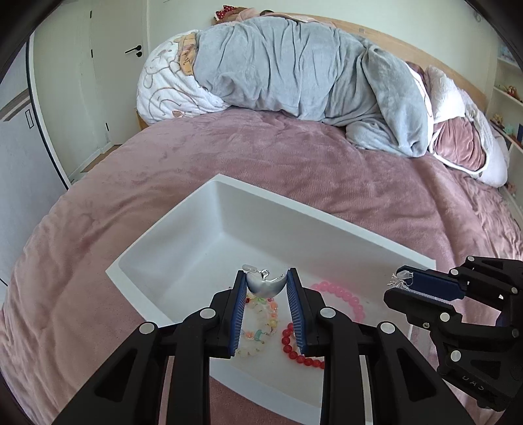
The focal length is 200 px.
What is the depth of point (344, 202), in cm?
34.9
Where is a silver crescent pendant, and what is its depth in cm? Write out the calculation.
Location: (265, 286)
Edge pixels: (246, 279), (283, 287)
Apparent size = √((283 − 246)² + (287 − 279)²) = 38 px
Actual size ≈ 2.3 cm
Distance from the camera = focal length × actual size / apparent size = 200 × 2.3 / 38 = 12.1 cm
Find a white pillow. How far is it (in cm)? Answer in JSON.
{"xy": [163, 95], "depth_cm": 52.3}
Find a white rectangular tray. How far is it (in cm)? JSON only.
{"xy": [294, 209], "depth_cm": 20.9}
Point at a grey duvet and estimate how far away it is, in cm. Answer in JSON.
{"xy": [311, 65], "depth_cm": 48.9}
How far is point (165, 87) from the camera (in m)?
0.505
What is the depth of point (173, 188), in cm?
35.0
